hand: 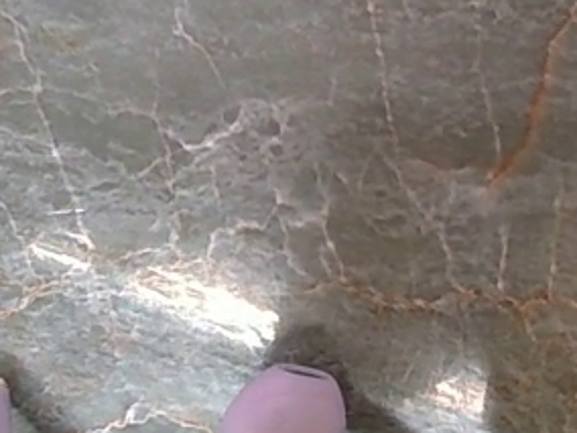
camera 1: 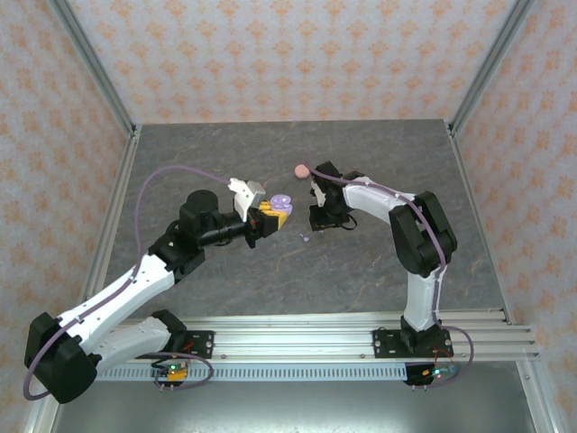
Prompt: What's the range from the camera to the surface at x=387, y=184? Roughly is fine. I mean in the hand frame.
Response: 9 cm

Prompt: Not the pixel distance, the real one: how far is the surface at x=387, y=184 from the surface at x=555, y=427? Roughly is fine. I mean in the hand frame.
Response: 4 cm

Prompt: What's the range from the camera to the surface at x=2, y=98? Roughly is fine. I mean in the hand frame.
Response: 11 cm

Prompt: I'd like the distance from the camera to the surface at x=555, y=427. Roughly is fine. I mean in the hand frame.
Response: 10 cm

